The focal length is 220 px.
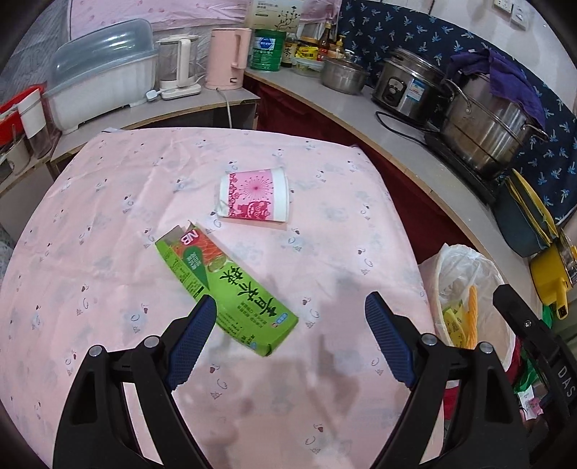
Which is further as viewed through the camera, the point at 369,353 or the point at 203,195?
the point at 203,195

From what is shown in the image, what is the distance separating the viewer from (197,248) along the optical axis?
0.215m

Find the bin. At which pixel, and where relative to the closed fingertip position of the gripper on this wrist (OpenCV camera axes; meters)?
[465, 288], offset (0.371, 0.080, 0.216)

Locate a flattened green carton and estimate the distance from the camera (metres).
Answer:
(227, 288), 0.196 metres

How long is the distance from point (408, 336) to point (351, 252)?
206 millimetres

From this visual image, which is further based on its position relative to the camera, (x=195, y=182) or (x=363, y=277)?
(x=195, y=182)

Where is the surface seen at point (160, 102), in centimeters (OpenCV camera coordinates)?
(-40.6, -41.5, 52.3)

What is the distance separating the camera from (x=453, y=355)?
5.8 centimetres

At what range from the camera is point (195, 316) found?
0.089 m

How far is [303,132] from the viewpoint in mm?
684

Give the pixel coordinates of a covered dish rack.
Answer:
(105, 93)

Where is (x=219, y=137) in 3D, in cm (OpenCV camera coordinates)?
(-13.6, -18.6, 38.6)

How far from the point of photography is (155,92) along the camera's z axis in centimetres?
50.5

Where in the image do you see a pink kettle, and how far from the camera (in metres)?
(229,59), 0.556 metres

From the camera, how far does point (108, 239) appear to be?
21.4cm

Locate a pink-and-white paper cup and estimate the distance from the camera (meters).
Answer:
(254, 197), 0.254 meters

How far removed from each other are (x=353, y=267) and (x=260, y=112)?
2.545 ft

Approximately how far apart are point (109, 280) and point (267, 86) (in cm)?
74.8

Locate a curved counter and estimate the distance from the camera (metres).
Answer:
[356,110], 0.560 metres

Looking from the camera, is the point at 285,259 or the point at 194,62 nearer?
the point at 285,259

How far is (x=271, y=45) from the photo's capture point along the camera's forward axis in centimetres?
60.8

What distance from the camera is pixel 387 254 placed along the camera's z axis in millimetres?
282

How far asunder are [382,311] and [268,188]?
0.660ft
